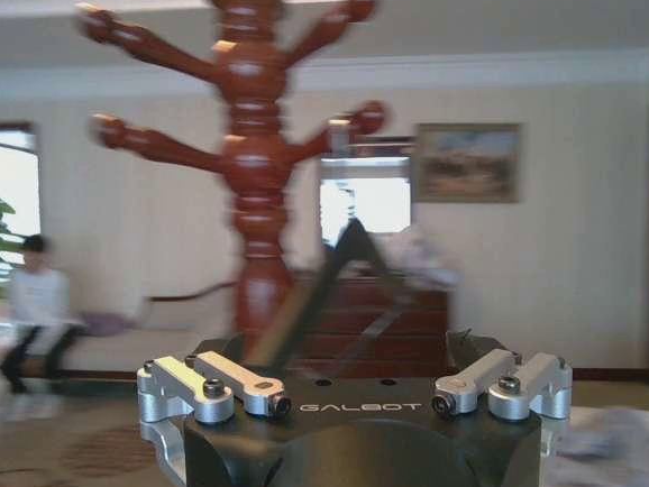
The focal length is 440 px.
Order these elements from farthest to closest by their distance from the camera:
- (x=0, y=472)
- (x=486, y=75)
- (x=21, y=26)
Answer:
(x=486, y=75)
(x=21, y=26)
(x=0, y=472)

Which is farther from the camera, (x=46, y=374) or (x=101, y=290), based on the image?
(x=101, y=290)

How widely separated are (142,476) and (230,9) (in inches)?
94.87

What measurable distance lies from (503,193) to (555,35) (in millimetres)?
1132

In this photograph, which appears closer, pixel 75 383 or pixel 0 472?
pixel 0 472

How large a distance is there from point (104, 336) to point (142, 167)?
4.422ft

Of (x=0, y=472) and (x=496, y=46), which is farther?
(x=496, y=46)

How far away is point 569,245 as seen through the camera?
133.78 inches

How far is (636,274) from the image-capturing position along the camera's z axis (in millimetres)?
3373

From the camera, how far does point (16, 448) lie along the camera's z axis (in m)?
2.472

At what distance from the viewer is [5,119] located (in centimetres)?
364.4

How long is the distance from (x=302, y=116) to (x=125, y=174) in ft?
4.989

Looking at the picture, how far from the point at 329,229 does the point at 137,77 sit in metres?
1.978

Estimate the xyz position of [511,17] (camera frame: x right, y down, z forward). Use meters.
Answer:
(1.148, -1.388, 2.688)

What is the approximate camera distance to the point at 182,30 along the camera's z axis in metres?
2.811

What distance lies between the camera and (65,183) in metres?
3.633

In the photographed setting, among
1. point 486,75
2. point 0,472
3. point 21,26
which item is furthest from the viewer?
point 486,75

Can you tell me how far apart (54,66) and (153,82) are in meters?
0.760

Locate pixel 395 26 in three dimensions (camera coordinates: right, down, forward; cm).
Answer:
(45.9, -139.0, 281.5)

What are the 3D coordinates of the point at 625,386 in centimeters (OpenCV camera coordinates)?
(223.5, 106.1, 327.0)

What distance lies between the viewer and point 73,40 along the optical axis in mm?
2959

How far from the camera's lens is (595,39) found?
3071 millimetres

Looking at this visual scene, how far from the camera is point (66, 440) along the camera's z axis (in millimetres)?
2551
